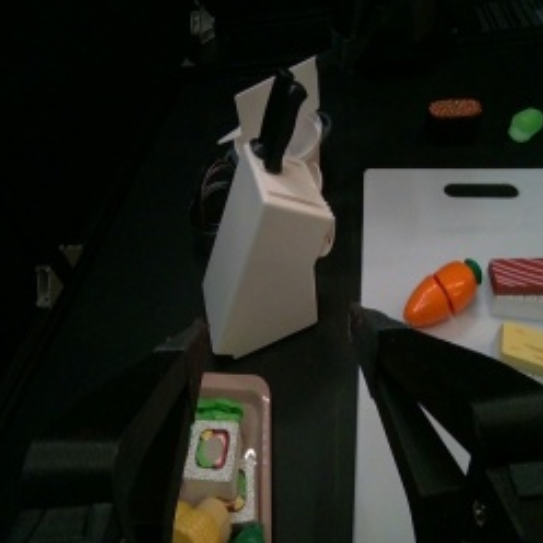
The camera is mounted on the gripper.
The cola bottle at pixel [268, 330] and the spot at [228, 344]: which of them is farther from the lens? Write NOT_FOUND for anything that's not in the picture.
NOT_FOUND
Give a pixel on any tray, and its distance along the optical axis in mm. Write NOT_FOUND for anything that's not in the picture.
[237, 397], 327 mm
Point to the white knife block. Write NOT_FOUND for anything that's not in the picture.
[266, 246]
